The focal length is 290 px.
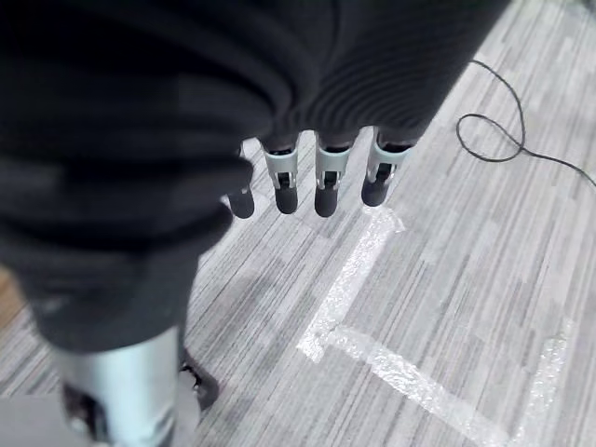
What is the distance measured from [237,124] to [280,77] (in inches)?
0.51

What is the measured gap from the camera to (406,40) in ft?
0.220

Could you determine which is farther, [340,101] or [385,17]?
[340,101]

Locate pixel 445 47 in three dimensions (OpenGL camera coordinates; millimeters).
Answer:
(38, 45, -70)

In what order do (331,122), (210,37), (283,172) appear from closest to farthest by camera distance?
(210,37) < (331,122) < (283,172)

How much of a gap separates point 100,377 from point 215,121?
7.3cm

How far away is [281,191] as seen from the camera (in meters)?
0.192

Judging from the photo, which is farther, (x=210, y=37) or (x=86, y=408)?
(x=86, y=408)

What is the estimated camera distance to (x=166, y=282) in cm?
6.7

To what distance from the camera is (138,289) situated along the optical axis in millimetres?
63

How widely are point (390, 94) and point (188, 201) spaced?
64 mm

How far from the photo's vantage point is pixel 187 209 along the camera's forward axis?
61 mm

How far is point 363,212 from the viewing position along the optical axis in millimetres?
696

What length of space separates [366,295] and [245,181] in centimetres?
60.3

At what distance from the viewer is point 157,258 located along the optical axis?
0.061 m

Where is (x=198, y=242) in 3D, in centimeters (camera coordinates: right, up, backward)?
(-2.0, -0.1, -6.9)

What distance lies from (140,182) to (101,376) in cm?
5.9

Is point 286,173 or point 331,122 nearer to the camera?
point 331,122

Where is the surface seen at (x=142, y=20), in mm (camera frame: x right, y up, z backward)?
(-21, 33, -44)

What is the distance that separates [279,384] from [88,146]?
589 millimetres

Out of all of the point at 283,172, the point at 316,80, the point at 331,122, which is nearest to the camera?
the point at 316,80

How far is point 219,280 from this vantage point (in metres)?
0.612

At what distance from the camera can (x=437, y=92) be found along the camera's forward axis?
0.285 feet
